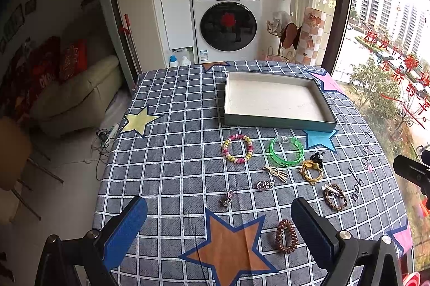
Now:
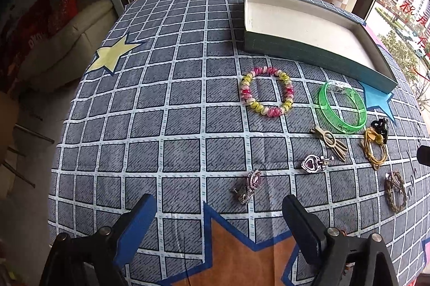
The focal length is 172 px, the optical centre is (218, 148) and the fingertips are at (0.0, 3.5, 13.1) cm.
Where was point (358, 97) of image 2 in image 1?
[300, 142]
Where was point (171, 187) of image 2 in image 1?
[188, 201]
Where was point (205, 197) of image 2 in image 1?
[206, 205]
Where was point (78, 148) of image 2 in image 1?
[123, 182]
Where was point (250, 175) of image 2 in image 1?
[228, 193]
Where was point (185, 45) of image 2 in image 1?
[189, 121]
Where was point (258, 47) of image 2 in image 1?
[233, 122]
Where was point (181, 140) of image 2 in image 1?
[192, 177]
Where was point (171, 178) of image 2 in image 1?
[187, 196]
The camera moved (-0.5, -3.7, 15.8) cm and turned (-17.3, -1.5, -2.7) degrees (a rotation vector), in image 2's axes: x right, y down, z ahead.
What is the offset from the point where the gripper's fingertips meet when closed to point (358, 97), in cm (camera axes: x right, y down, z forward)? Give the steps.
Match in image 1: (300, 142)
Lens distortion: too large to triangulate
Estimated depth ≈ 17.1 cm
Right of the camera ≈ 19.4 cm
Down from the camera ≈ -7.1 cm
Offset = (right, down, depth) − fingertips = (19.4, -7.1, 17.1) − (0.0, 3.5, 13.1) = (19.4, -10.6, 4.0) cm
Would closing now pinch that exact spot? no
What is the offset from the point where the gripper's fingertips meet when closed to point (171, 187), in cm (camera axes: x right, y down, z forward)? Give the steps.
Match in image 1: (188, 201)
Lens distortion: small
Corrected for the turn = (188, 201) rotated by (17.3, 1.5, 2.7) degrees = (193, 146)
Disparity in y = 146 − 187 = -41 px
Pixels from centre = 146 − 148 = -2 px
Depth = (focal length × move down − pixels from centre × move ahead) / disparity = (172 × (-3.7) − (-2) × 15.8) / (-41) = (-636.4 − (-31.6)) / (-41) = -604.8 / (-41) = 14.8 cm
Right of the camera ≈ -4.2 cm
Down from the camera ≈ 3.5 cm
Offset = (right, down, depth) − fingertips = (-4.2, 3.5, 14.8) − (0.0, 3.5, 13.1) = (-4.2, 0.0, 1.7) cm
Would closing now pinch that exact spot? no
